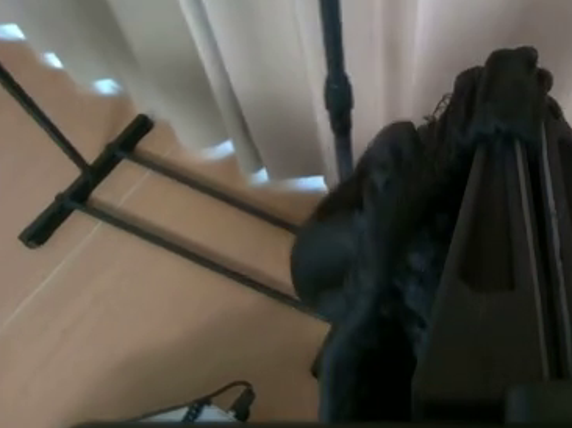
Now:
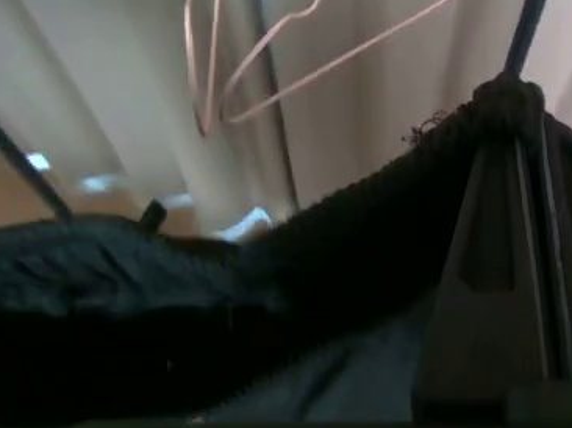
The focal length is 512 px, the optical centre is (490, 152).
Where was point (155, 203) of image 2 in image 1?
[143, 115]
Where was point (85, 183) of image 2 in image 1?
[95, 85]
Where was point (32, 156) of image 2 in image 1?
[46, 54]
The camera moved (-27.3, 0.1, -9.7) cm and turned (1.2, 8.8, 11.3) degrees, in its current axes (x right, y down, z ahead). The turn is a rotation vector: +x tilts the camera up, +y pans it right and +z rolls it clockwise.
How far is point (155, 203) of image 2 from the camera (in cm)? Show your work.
Same point in image 1: (143, 115)
Lens distortion: small
Corrected for the turn = (143, 115) rotated by (-1.2, -8.8, -11.3) degrees = (15, 208)
Disparity in x = 15 - 155 = -140 px
Pixels from centre = 15 - 490 = -475 px
Depth = (focal length * move right - pixels from centre * move ahead) / disparity = (512 * (-27.3) - (-475) * (-9.7)) / (-140) = (-13977.6 - 4607.5) / (-140) = -18585.1 / (-140) = 132.8 cm
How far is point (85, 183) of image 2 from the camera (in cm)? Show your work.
Same point in image 1: (95, 85)
Lens distortion: too large to triangulate
Depth: about 133.9 cm
